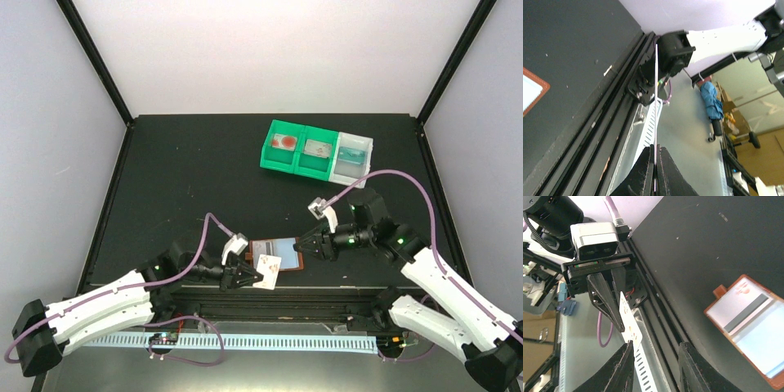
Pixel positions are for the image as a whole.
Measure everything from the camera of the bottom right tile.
Edge to edge, how wide is the grey-striped card at pixel (745, 314)?
Options: 13.0cm | 27.9cm | 6.1cm
6.1cm
Along the viewing direction, how far away is the pale blue card at pixel (767, 349)?
Options: 47.8cm | 22.9cm
22.9cm
depth of the grey-striped card at pixel (745, 314)
Options: 41.3cm | 64.2cm | 17.1cm | 26.6cm
26.6cm
So how long's the grey-striped card at pixel (745, 314)?
Options: 18.1cm | 9.3cm
9.3cm
